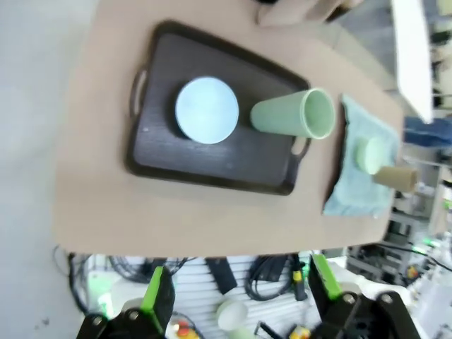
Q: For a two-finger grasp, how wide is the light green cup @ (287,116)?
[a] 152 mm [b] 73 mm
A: b
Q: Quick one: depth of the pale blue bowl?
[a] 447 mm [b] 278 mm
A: a
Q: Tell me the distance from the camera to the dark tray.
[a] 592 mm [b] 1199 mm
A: a
